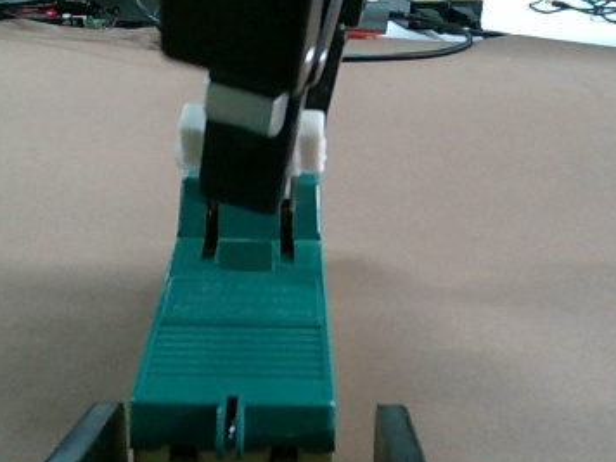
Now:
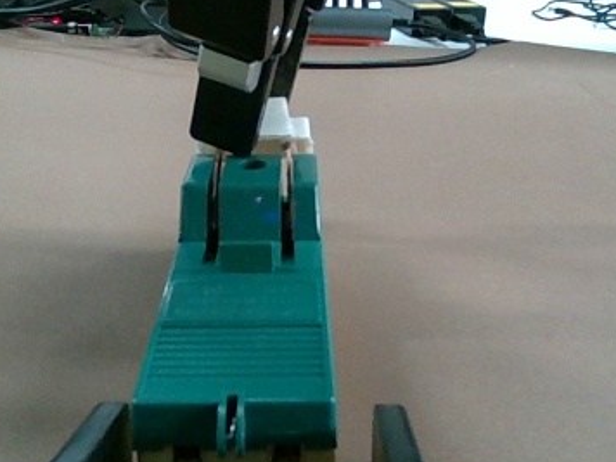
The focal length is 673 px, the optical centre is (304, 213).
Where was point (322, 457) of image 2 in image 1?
[319, 459]
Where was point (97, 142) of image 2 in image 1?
[92, 137]
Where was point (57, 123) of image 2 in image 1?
[52, 117]
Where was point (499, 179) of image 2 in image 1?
[495, 174]
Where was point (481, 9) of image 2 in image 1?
[478, 2]
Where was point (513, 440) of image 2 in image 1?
[508, 439]
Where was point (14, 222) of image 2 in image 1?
[9, 218]
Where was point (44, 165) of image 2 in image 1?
[38, 160]
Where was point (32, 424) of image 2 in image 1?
[27, 424]
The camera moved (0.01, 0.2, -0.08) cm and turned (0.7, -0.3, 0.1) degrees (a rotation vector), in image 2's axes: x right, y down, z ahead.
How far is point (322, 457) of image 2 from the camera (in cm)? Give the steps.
Match in image 1: (319, 459)
Lens distortion: small
With the camera's turn undone = (319, 459) rotated by (-0.7, 0.3, -0.1) degrees = (323, 468)
Parallax in y = 468 - 457 = 11 px
Pixels from centre = 468 - 213 = 255 px
Depth = (focal length × move down - pixels from centre × move ahead) / parallax = (673 × 0.2 - 255 × (-0.08)) / 11 = (134.6 - (-20.4)) / 11 = 155 / 11 = 14.1 cm
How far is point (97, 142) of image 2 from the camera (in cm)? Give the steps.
Match in image 1: (92, 137)
Lens distortion: small
With the camera's turn undone = (92, 137) rotated by (-0.7, 0.3, -0.1) degrees = (96, 146)
Parallax in y = 146 - 142 = 4 px, too small to triangulate
Estimated depth ≈ 37.0 cm
